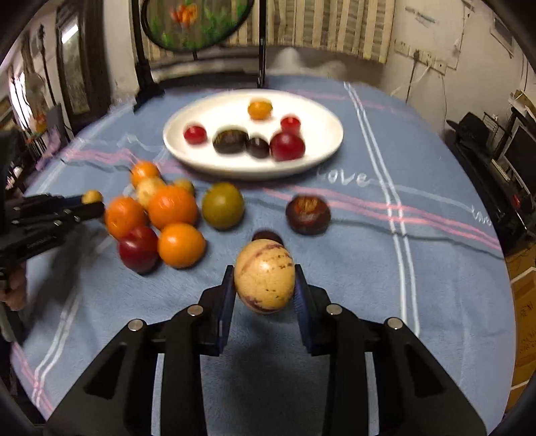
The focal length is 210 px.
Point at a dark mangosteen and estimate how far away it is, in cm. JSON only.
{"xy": [307, 214], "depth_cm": 17.4}
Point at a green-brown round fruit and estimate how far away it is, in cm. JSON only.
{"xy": [222, 205], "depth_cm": 16.7}
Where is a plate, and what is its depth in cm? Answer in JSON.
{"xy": [318, 113], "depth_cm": 29.8}
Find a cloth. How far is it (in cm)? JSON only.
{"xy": [434, 268], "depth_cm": 14.6}
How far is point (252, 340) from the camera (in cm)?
12.5
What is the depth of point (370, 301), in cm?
13.9
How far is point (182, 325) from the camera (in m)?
0.066
